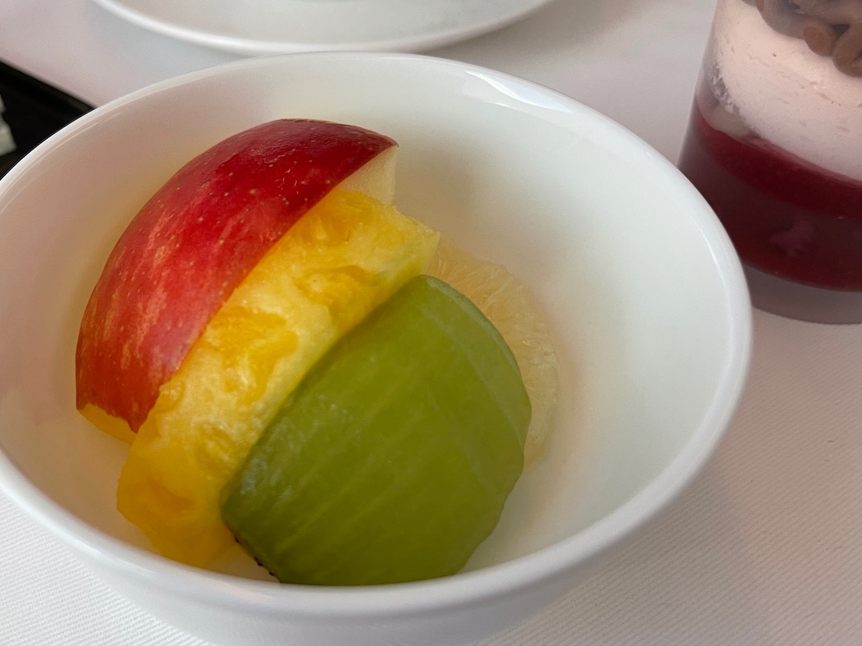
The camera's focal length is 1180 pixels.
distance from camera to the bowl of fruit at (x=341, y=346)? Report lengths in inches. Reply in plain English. The bowl of fruit at (x=341, y=346) has a depth from the camera of 6.7in.
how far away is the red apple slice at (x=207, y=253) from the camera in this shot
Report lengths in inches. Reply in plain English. The camera's distance to the red apple slice at (x=207, y=253) comes out to 7.0in.
